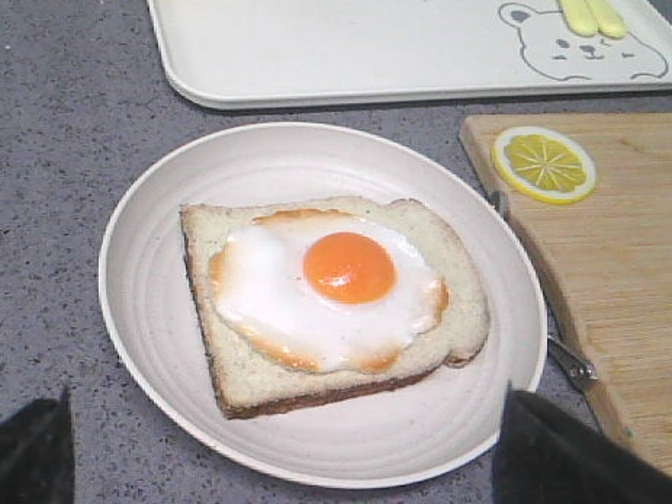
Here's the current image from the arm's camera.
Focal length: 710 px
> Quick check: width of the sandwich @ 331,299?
13.5cm
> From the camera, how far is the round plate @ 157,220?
33.8cm
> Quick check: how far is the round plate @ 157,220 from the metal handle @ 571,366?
20.3cm
